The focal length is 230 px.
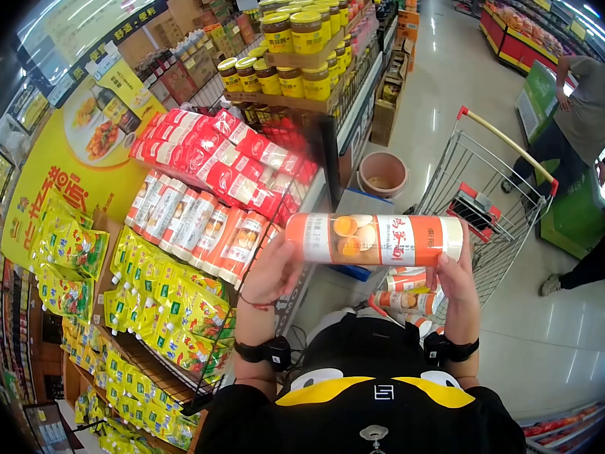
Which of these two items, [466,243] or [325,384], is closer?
[325,384]

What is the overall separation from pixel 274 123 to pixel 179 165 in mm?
396

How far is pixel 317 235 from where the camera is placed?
0.301m

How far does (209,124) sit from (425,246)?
2.459 feet

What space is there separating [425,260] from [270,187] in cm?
62.9

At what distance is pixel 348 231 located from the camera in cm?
29.4

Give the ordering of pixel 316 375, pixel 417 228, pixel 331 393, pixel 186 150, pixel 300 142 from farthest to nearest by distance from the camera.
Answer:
pixel 300 142 → pixel 186 150 → pixel 417 228 → pixel 316 375 → pixel 331 393

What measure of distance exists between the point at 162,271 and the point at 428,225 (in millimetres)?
743

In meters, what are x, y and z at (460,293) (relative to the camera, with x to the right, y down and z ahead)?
(0.226, 0.096, 0.267)

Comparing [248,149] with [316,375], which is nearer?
[316,375]

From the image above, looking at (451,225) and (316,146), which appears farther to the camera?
(316,146)

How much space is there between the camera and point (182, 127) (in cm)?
72.5

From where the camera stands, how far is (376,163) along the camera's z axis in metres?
1.486

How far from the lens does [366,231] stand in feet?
0.942

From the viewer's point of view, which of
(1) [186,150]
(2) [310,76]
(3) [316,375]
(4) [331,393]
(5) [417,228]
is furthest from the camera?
(1) [186,150]

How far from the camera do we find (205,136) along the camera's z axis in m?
0.695

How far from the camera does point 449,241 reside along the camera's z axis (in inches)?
9.89

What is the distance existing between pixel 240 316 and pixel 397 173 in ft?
4.948

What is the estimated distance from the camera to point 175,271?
0.656 metres

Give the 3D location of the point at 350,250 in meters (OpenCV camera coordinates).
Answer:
(0.060, 0.030, 0.292)

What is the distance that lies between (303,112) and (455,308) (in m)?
0.795

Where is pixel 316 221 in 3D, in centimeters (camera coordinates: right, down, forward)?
(1.9, -0.8, 31.0)

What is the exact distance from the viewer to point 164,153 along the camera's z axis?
0.691 meters
